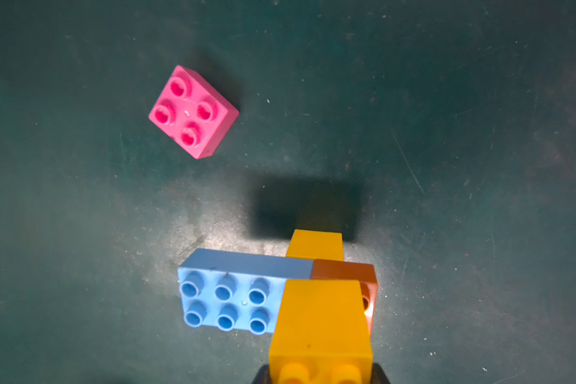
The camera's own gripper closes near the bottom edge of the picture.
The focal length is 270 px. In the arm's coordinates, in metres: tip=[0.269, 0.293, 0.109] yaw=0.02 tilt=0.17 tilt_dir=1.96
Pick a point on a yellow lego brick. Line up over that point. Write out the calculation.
Yellow lego brick: pixel (321, 355)
Spot straight below the gripper: (314, 382)
Gap right in the picture ≈ 0.002 m
Gap up in the picture ≈ 0.018 m
Picture right, in the arm's axes = (cos(yaw), sin(yaw)) = (cos(0.02), sin(0.02)) = (1.000, 0.020)
Picture up, in the arm's axes = (-sin(yaw), cos(yaw)) = (-0.020, 1.000)
Move = gap right × picture right + gap up × picture up = 0.002 × (1.000, 0.020) + 0.018 × (-0.020, 1.000) = (0.002, 0.018) m
Goal = tip + move = (0.269, 0.293) + (0.002, 0.018) = (0.271, 0.311) m
Length of the move = √(0.002² + 0.018²) = 0.018 m
Lined up already (within 0.02 m)? 0.018 < 0.02, so yes
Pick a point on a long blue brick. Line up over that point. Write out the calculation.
Long blue brick: pixel (231, 285)
Spot straight below the gripper: (314, 382)
Gap right in the picture ≈ -0.043 m
Gap up in the picture ≈ 0.015 m
Picture right, in the arm's axes = (cos(yaw), sin(yaw)) = (cos(0.02), sin(0.02)) = (1.000, 0.020)
Picture up, in the arm's axes = (-sin(yaw), cos(yaw)) = (-0.020, 1.000)
Move = gap right × picture right + gap up × picture up = -0.043 × (1.000, 0.020) + 0.015 × (-0.020, 1.000) = (-0.043, 0.014) m
Goal = tip + move = (0.269, 0.293) + (-0.043, 0.014) = (0.226, 0.307) m
Length of the move = √((-0.043)² + 0.014²) = 0.045 m
Lined up already (within 0.02 m)? 0.045 ≥ 0.02, so no
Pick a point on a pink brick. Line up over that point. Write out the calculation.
Pink brick: pixel (191, 112)
Spot straight below the gripper: (314, 382)
Gap right in the picture ≈ -0.072 m
Gap up in the picture ≈ 0.089 m
Picture right, in the arm's axes = (cos(yaw), sin(yaw)) = (cos(0.02), sin(0.02)) = (1.000, 0.020)
Picture up, in the arm's axes = (-sin(yaw), cos(yaw)) = (-0.020, 1.000)
Move = gap right × picture right + gap up × picture up = -0.072 × (1.000, 0.020) + 0.089 × (-0.020, 1.000) = (-0.074, 0.088) m
Goal = tip + move = (0.269, 0.293) + (-0.074, 0.088) = (0.195, 0.381) m
Length of the move = √((-0.074)² + 0.088²) = 0.115 m
Lined up already (within 0.02 m)? 0.115 ≥ 0.02, so no
